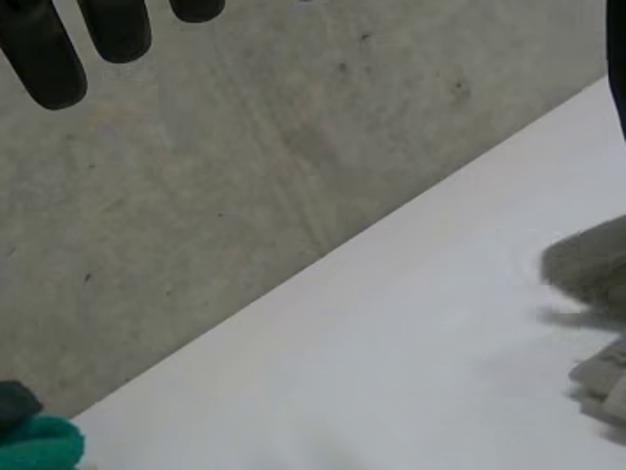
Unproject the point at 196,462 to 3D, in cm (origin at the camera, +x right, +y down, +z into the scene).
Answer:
(-7.0, 13.6, 40.9)

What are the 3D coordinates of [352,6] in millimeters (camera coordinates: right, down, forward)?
(39, -224, 684)

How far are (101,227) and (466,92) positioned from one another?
0.400 metres

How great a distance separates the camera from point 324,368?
44.3 cm

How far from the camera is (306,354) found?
0.478m

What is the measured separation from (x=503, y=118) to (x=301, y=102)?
23.7 centimetres

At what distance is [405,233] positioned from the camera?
62.3cm

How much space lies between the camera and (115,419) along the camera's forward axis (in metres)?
0.552

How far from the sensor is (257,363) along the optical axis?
509 millimetres

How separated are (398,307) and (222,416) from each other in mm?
139

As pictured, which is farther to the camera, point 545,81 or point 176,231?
point 545,81

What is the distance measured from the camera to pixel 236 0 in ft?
2.108

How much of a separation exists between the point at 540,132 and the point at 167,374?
44.2 cm

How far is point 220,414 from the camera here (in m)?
0.457

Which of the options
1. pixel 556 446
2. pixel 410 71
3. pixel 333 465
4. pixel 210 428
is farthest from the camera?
pixel 410 71

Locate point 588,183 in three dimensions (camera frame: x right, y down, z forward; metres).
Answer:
(0.205, -0.038, 0.510)

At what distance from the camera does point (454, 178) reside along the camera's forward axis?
0.715 m

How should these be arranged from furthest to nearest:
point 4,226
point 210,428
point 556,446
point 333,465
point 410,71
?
point 410,71
point 4,226
point 210,428
point 333,465
point 556,446

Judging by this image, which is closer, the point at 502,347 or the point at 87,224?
the point at 502,347

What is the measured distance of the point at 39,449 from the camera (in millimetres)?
363

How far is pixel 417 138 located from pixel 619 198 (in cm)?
29.1

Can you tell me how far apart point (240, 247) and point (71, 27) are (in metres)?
0.240

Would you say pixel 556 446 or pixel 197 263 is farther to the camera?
pixel 197 263
